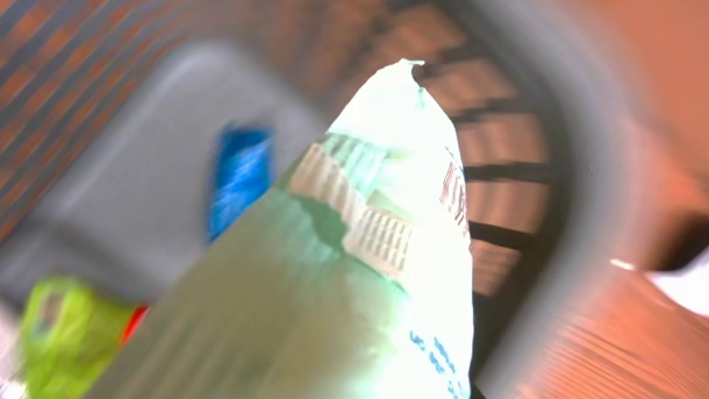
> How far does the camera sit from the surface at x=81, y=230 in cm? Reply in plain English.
33.3 cm or so.
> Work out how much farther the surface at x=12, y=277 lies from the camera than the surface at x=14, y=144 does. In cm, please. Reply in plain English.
6.7 cm, approximately.
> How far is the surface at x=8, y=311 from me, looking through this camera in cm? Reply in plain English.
31.8 cm, roughly.
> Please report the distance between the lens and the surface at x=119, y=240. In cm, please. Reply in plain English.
Somewhere near 34.0 cm.
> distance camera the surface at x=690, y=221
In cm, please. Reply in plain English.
51.5 cm.
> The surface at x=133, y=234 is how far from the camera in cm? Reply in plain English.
About 34.2 cm from the camera.
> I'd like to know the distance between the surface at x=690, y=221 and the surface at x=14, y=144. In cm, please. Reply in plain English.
74.8 cm
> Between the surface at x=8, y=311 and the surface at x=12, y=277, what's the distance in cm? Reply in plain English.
approx 2.8 cm
